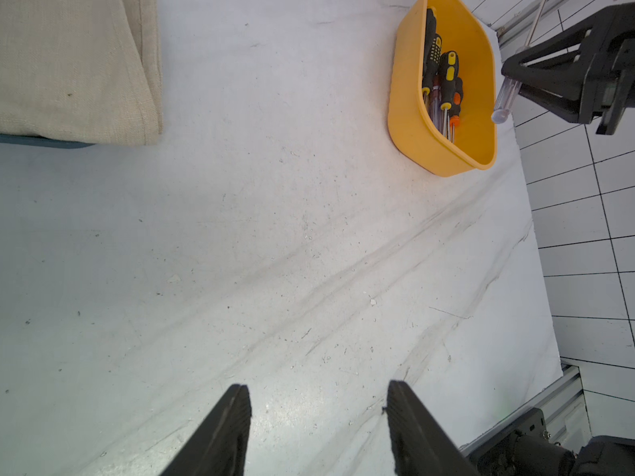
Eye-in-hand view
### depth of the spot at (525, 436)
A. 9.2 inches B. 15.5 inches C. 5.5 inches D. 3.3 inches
B

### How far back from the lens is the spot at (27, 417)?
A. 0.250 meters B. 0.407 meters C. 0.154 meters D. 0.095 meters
C

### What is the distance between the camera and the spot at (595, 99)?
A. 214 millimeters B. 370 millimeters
A

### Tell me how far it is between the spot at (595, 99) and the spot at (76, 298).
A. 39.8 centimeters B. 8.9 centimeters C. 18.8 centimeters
A

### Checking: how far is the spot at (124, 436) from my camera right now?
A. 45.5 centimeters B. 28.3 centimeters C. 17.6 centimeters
C

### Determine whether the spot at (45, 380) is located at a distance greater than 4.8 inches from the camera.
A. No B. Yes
B

